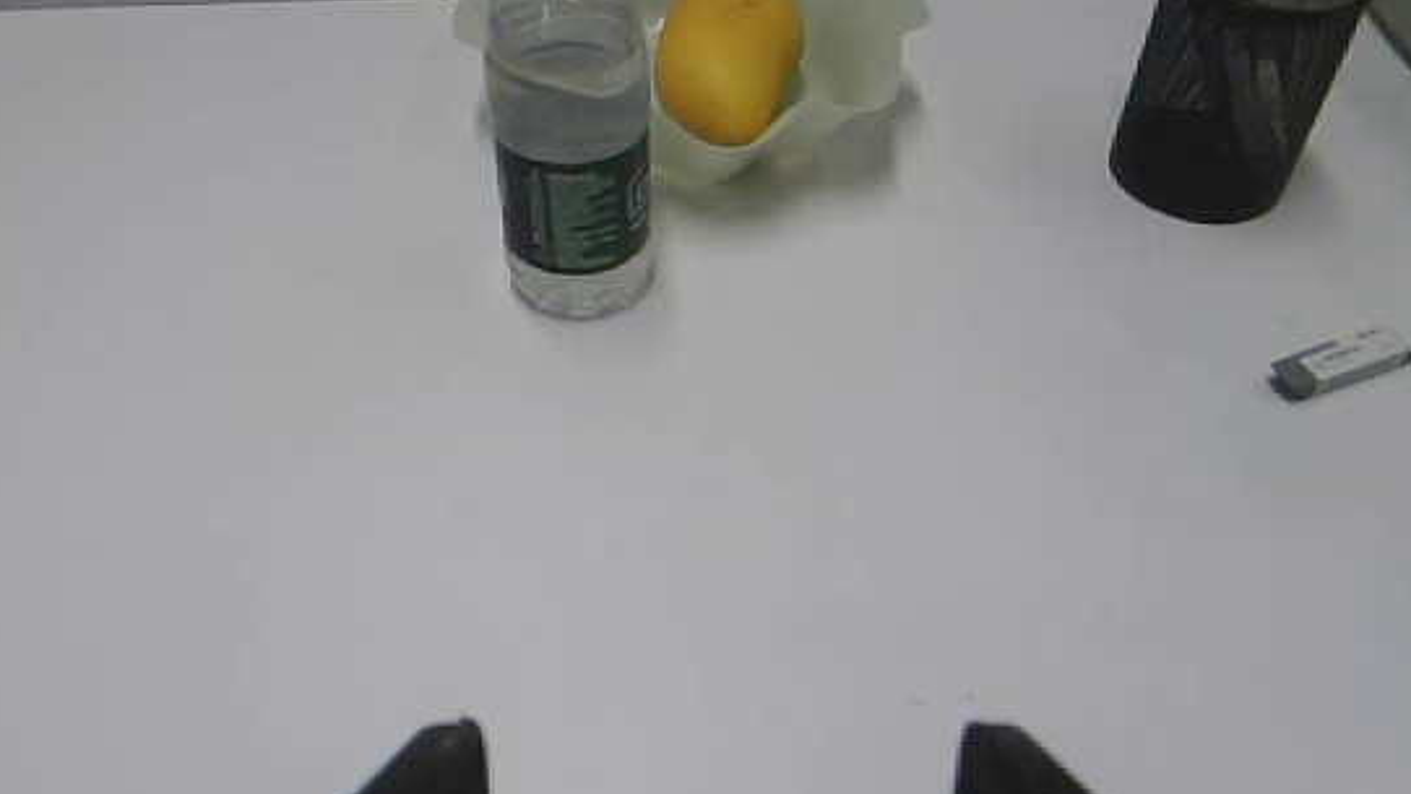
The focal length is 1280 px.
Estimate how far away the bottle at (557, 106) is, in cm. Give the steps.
Real size ≈ 5.7 cm
Opposite edges: (488, 108), (649, 104)
Size in pixels = √((649 - 488)² + (108 - 104)²) = 161 px
Depth = focal length × real size / size in pixels = 1280 × 5.7 / 161 = 45.3 cm
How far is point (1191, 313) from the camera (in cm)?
52.9
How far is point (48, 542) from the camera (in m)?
0.435
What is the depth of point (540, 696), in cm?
39.7
